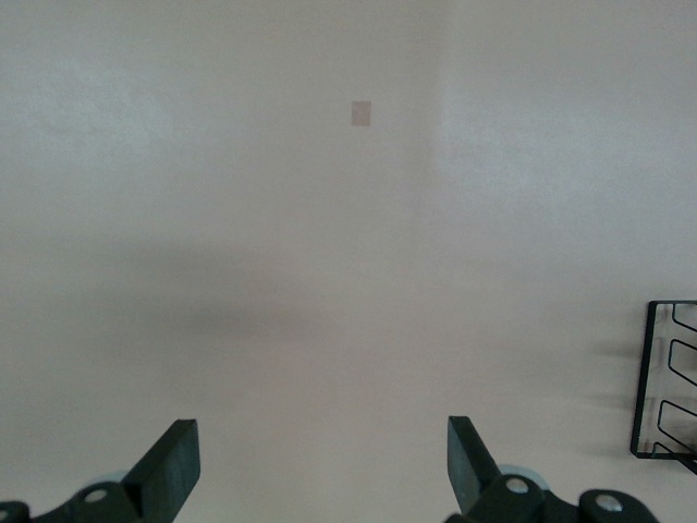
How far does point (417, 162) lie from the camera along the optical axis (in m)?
0.54

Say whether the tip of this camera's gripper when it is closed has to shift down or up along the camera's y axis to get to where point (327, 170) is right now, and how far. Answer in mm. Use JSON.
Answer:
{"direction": "up", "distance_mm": 185}

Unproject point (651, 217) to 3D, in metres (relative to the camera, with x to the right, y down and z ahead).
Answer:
(0.392, -0.064, 0.547)

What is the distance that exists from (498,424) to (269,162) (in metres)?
0.48

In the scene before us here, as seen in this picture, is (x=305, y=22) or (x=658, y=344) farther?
(x=658, y=344)

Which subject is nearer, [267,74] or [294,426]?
[267,74]

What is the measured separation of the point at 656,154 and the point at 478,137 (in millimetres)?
229

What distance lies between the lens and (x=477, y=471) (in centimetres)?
11.4

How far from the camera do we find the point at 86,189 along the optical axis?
545 millimetres

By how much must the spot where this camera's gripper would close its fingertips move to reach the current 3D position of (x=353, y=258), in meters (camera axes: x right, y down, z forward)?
(0.012, -0.072, 0.394)

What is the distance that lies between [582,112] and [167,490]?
589 millimetres

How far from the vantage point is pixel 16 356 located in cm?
58.2

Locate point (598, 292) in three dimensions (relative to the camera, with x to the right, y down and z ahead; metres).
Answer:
(0.331, 0.035, 0.563)

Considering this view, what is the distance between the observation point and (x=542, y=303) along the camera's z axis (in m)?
0.57

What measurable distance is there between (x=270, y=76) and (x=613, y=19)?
424 millimetres

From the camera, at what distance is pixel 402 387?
58.6 centimetres

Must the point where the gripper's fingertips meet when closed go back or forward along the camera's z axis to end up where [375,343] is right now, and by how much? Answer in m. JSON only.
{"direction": "forward", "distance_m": 0.412}

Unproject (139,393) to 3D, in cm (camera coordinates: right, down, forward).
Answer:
(-29.8, 17.9, 59.0)

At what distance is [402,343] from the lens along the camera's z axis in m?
0.58

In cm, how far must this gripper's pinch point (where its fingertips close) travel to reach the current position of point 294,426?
46.7

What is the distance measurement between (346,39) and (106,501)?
0.53 metres

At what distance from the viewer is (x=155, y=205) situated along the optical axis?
0.55 metres

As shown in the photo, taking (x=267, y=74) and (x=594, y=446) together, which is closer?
(x=267, y=74)

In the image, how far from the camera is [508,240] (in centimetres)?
55.3

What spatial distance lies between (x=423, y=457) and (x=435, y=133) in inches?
17.58
